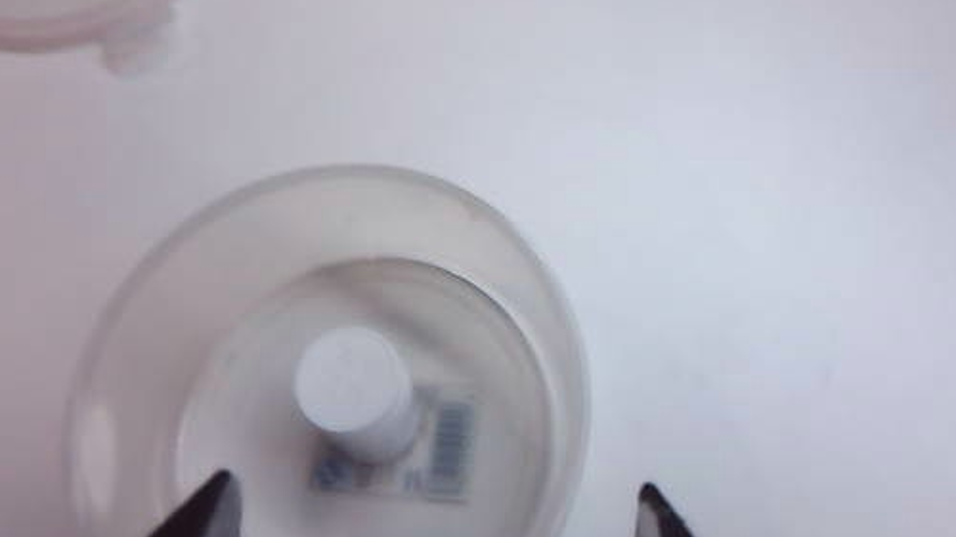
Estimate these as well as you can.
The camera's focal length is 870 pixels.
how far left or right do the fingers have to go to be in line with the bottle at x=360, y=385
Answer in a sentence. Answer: Laterally, the bottle at x=360, y=385 lies away from the gripper tips by 4.1 centimetres to the left.
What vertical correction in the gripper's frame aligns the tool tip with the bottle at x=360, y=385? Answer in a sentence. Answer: The TCP, moving up or down in the end effector's frame to center on the bottle at x=360, y=385, needs to go 12.1 centimetres down.
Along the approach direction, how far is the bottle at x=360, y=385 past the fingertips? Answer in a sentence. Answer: The approach depth from the fingertips to the bottle at x=360, y=385 is about 12.5 centimetres.
